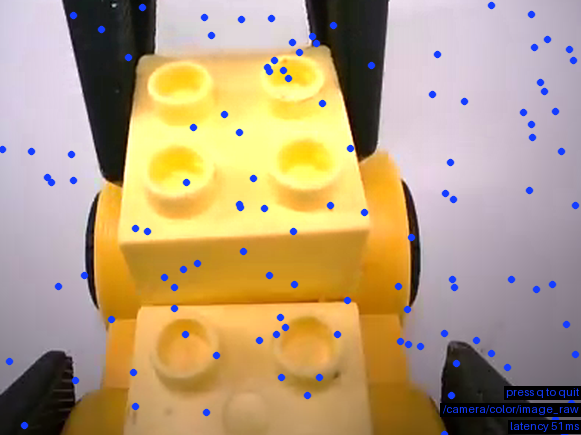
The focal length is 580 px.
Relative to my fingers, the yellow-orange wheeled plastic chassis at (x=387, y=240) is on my right.
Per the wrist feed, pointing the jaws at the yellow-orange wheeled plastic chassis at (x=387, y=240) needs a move up.
